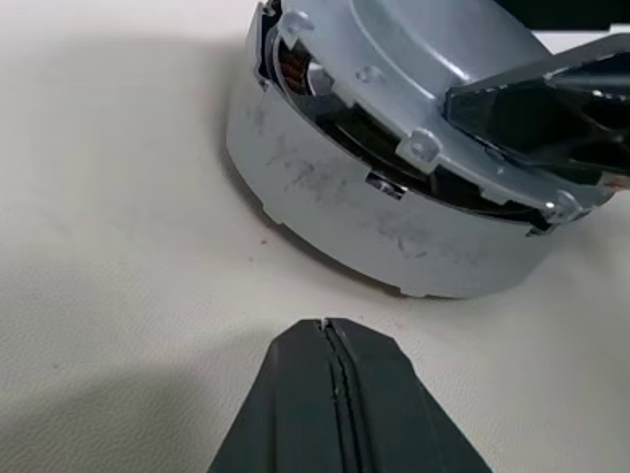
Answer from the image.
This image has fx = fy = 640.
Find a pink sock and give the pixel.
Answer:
Not in view.
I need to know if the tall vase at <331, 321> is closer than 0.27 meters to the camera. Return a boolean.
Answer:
Not in frame.
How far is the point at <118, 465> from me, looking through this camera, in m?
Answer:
About 0.093 meters.
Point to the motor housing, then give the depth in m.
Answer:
<298, 62>, 0.131 meters
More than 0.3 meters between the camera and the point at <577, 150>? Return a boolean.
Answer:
False
